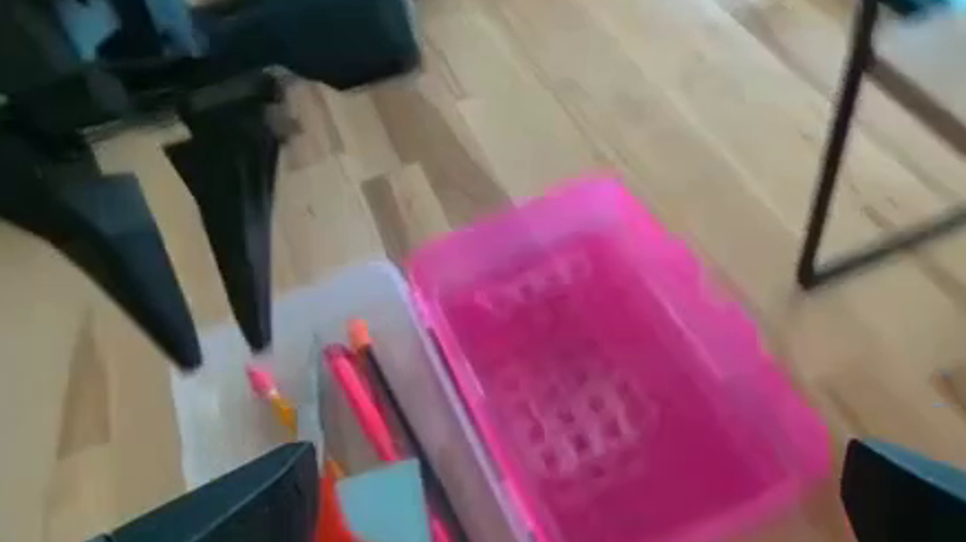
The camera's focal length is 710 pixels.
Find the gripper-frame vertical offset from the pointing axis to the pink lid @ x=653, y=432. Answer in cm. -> 10.7 centimetres down
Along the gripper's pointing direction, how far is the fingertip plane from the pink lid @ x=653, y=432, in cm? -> Around 22.0 centimetres
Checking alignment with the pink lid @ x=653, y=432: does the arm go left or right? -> Right
